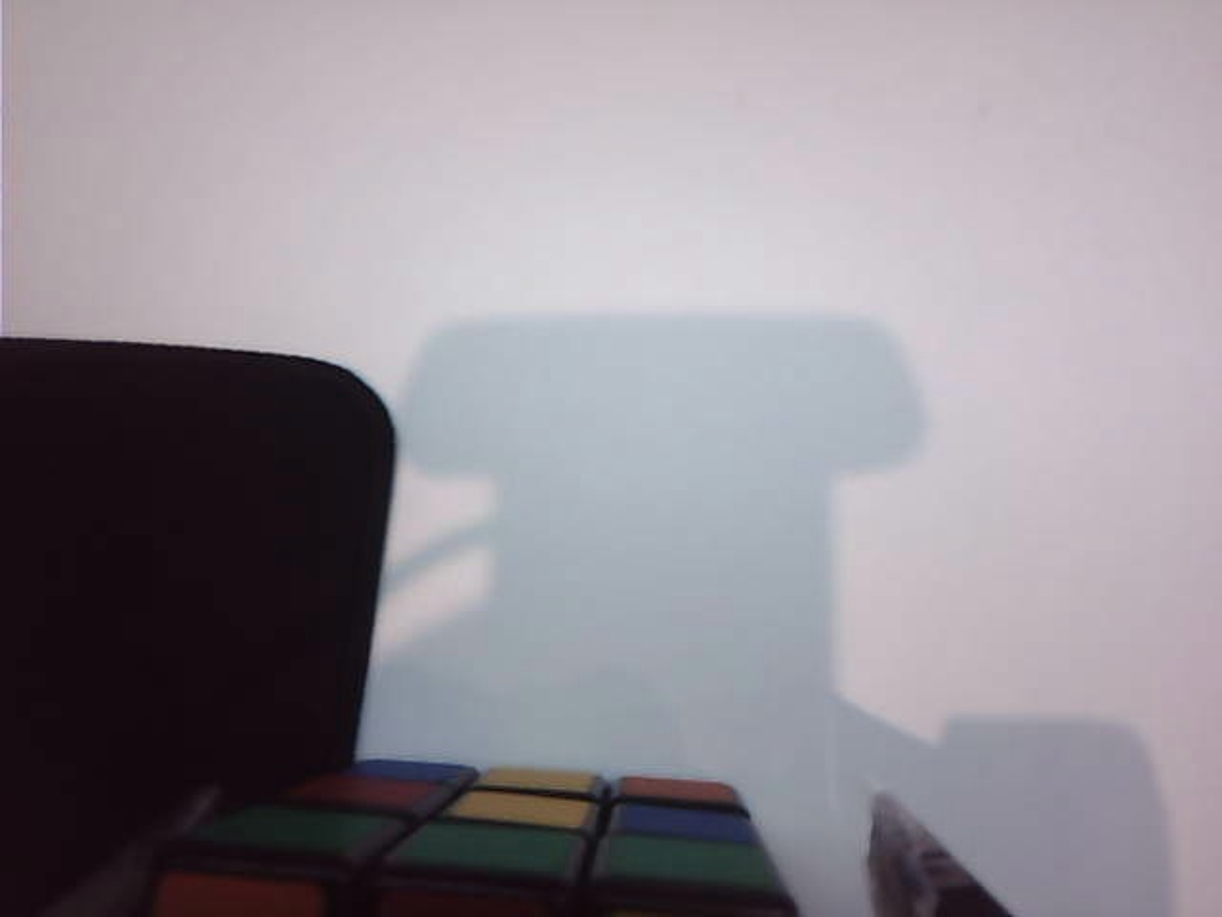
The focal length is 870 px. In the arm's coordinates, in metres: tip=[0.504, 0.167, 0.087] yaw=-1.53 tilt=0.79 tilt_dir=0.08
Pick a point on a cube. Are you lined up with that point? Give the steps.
Cube: pixel (480, 841)
Spot straight below the gripper: (540, 793)
Error right in the image ≈ -0.005 m
Error up in the image ≈ -0.004 m
Image right, in the arm's axes = (cos(yaw), sin(yaw)) = (cos(-1.53), sin(-1.53)) = (0.041, -0.999)
Image up, in the arm's axes = (-sin(yaw), cos(yaw)) = (0.999, 0.041)
Move = error right × image right + error up × image up = -0.005 × (0.041, -0.999) + (-0.004) × (0.999, 0.041) = (-0.004, 0.005) m
New position = tip + move = (0.504, 0.167) + (-0.004, 0.005) = (0.500, 0.172) m
Distance to move = √((-0.004)² + 0.005²) = 0.006 m
Lined up (within 0.02 m)? 0.006 < 0.02, so yes
